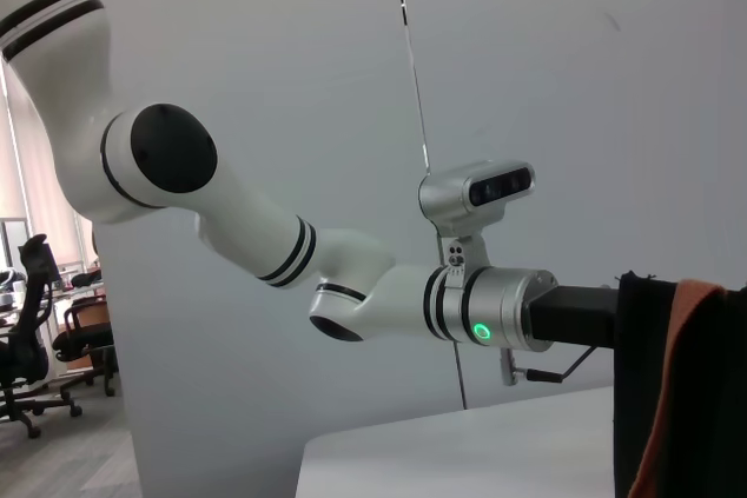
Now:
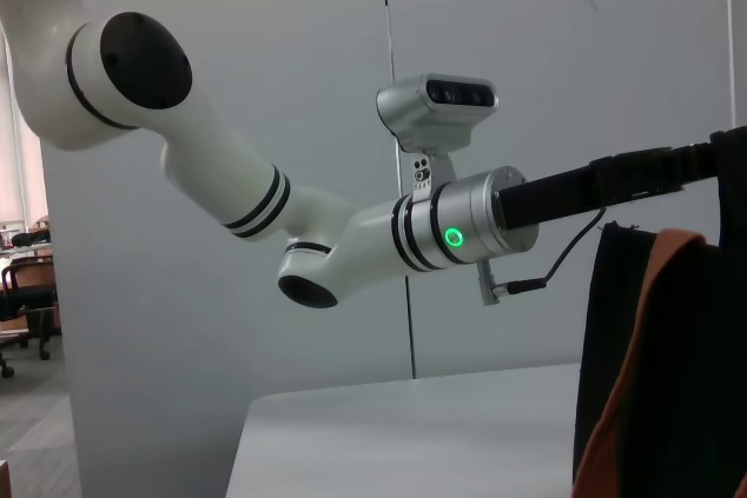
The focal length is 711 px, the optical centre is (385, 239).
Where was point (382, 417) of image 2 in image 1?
[434, 452]
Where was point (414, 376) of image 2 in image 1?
[464, 405]
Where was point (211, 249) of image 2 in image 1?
[256, 294]
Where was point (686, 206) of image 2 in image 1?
[729, 215]
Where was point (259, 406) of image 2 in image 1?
[313, 447]
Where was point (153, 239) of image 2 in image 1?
[201, 289]
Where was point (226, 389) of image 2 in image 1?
[281, 429]
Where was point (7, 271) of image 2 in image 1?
[69, 312]
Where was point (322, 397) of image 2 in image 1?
[374, 434]
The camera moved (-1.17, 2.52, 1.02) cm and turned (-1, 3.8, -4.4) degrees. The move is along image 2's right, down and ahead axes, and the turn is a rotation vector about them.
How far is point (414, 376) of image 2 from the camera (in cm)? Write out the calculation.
In image 1: (464, 405)
Lens distortion: small
Corrected for the turn = (464, 405) rotated by (1, -3.8, 4.4) degrees = (404, 395)
Disparity in y = 395 - 376 = 19 px
Pixels from centre = 395 - 239 = 156 px
Depth = (focal length * move down - pixels from centre * move ahead) / disparity = (711 * 2.52 - 156 * 1.02) / 19 = (1791.72 - 159.12) / 19 = 1632.6 / 19 = 85.9 cm
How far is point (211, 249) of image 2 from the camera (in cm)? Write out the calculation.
In image 1: (256, 294)
Lens distortion: small
Corrected for the turn = (256, 294) rotated by (1, -3.8, 4.4) degrees = (203, 270)
Disparity in y = 270 - 249 = 21 px
Pixels from centre = 270 - 239 = 31 px
Depth = (focal length * move down - pixels from centre * move ahead) / disparity = (711 * 2.52 - 31 * 1.02) / 21 = (1791.72 - 31.62) / 21 = 1760.1 / 21 = 83.8 cm
